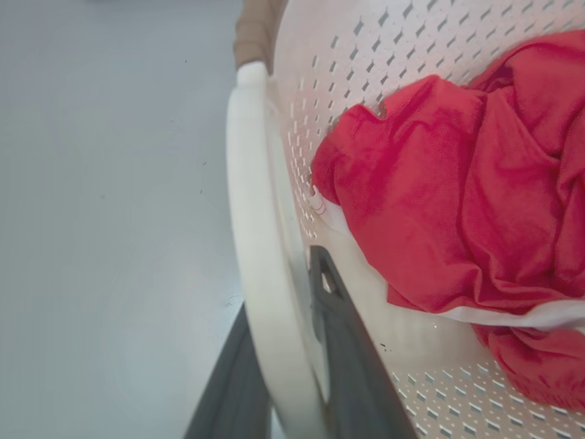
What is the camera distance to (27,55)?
288 mm

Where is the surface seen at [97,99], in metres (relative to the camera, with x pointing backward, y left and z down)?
(-0.291, 0.194, -0.120)

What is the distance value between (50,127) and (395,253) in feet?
1.123

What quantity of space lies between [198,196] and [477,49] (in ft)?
0.823

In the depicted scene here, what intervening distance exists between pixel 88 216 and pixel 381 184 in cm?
28.0

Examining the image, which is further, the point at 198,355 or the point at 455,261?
the point at 198,355

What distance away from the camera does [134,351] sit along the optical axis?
0.948ft

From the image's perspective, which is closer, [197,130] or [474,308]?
[474,308]

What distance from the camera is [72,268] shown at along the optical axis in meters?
0.291

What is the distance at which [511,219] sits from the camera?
163 millimetres

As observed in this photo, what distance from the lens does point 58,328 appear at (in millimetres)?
290

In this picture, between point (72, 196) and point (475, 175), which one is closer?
point (475, 175)

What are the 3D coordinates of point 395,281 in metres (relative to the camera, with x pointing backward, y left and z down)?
(-0.171, -0.060, 0.036)

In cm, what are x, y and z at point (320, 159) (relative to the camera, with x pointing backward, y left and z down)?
(-17.4, -1.7, -3.6)

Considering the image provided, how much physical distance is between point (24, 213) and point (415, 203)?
359 mm

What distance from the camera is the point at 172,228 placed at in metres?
0.294

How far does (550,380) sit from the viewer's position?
0.471ft

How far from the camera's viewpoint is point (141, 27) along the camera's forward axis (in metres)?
0.289

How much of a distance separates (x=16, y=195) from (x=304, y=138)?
0.311 meters

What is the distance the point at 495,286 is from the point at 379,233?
71 mm

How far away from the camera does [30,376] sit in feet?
0.949
